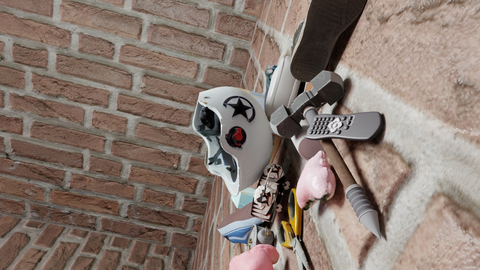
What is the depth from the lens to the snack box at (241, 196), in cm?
108.5
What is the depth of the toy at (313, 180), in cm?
57.7
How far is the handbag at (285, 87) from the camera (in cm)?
93.3
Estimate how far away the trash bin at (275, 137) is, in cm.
110.1
